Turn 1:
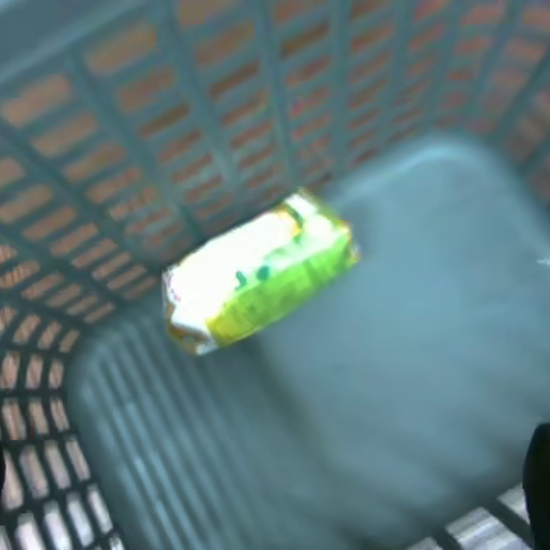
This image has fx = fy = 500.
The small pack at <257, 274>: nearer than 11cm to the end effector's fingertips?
No
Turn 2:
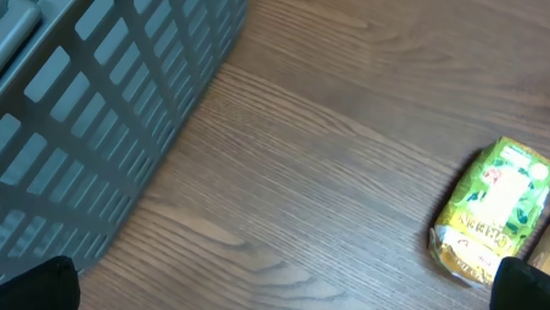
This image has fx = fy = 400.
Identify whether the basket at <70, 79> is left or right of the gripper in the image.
Left
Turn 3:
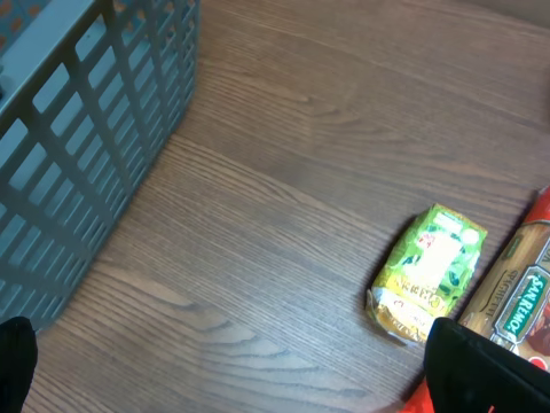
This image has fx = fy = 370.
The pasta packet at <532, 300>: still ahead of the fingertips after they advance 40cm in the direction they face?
No
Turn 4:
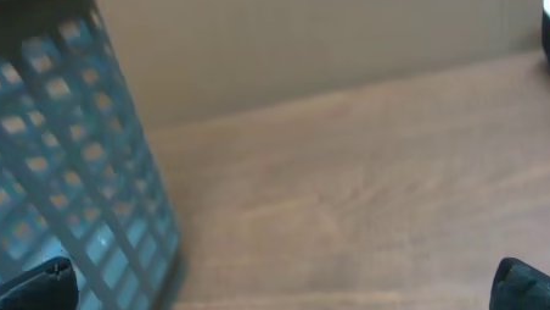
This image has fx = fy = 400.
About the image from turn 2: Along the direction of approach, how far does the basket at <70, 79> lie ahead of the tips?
12cm
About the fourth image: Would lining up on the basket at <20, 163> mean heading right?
No
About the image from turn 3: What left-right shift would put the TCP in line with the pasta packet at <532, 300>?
28cm right
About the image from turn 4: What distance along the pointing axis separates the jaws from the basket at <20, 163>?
10cm
